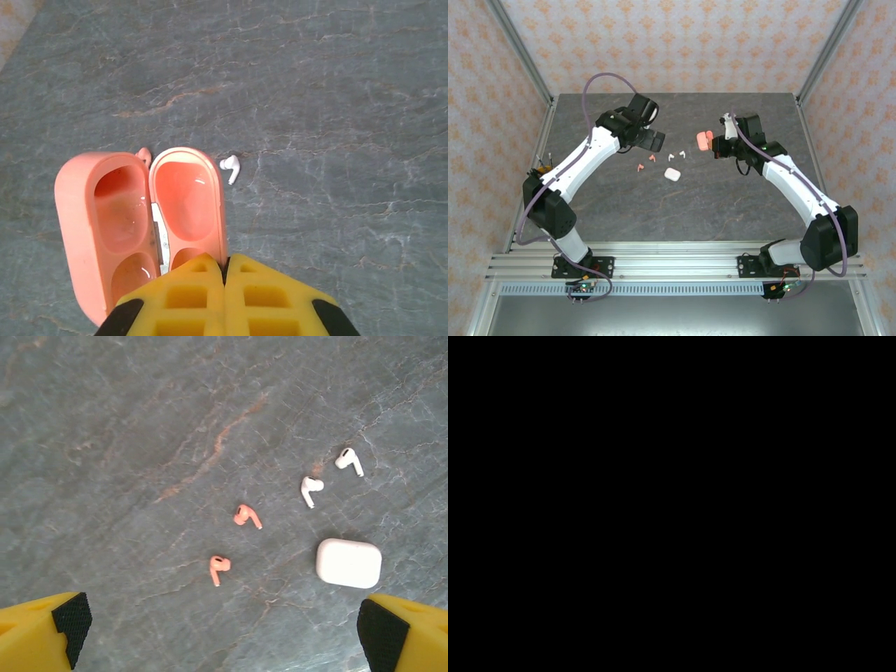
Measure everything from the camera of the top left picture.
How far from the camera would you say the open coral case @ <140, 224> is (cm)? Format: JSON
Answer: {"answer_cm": 8.7}
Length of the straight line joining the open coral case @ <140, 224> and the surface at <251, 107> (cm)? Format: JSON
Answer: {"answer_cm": 27.5}
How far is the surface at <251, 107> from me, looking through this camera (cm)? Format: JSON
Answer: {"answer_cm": 34.0}
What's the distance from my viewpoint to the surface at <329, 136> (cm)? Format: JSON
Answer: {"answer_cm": 29.6}
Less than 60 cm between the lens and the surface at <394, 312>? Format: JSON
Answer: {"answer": true}
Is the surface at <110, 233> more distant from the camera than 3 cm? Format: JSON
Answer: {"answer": true}
